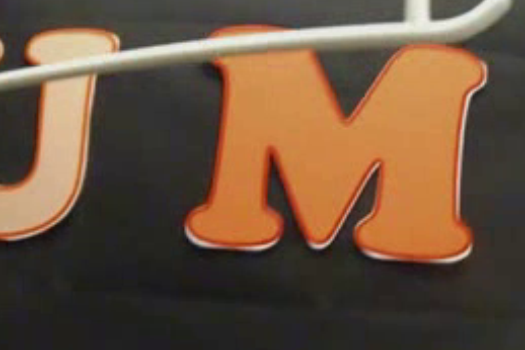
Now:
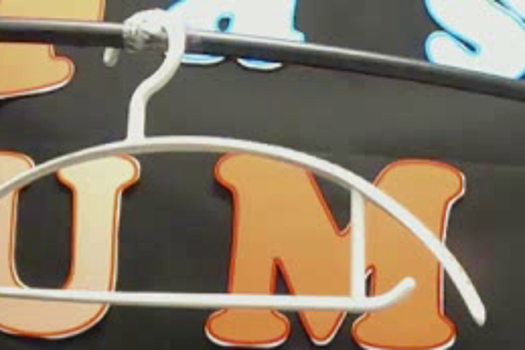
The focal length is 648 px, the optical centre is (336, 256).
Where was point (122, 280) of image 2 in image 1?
[92, 171]
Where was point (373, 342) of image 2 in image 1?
[378, 248]
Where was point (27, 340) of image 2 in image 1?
out of view
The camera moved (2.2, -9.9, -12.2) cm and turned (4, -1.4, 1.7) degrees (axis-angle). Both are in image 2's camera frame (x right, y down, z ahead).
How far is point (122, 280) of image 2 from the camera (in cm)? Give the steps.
In image 1: (92, 171)
Lens distortion: too large to triangulate
Depth by eye ≈ 96.0 cm
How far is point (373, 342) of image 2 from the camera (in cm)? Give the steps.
In image 1: (378, 248)
Lens distortion: too large to triangulate
Depth by eye ≈ 98.8 cm
